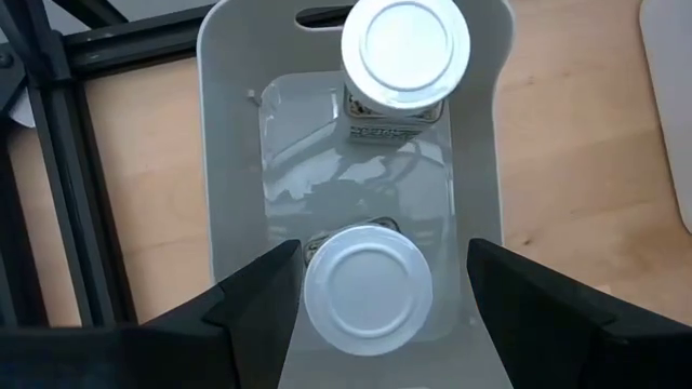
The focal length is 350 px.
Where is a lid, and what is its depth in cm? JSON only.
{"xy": [369, 279], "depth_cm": 11.5}
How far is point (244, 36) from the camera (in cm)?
16.4
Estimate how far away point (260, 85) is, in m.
0.212
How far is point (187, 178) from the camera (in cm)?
22.0
